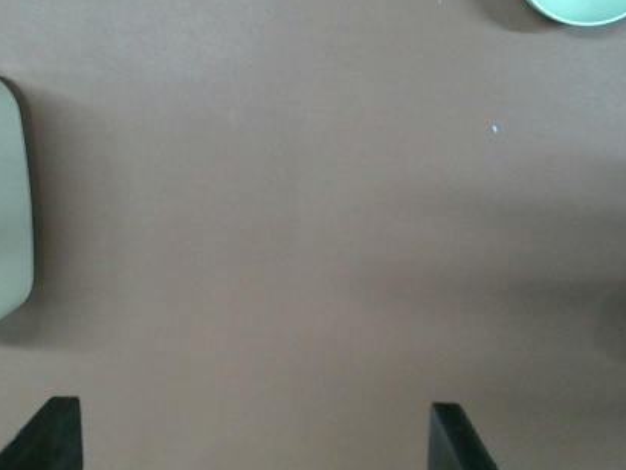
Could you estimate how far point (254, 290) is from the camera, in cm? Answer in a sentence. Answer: Point (254, 290) has a depth from the camera of 62.1 cm.
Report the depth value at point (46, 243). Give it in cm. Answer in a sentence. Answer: From the lens, point (46, 243) is about 61.4 cm away.
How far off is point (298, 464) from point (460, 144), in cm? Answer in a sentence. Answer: From point (460, 144) to point (298, 464) it is 38.9 cm.
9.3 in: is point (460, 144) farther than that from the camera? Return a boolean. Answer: true
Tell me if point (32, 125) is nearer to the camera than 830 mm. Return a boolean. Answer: true
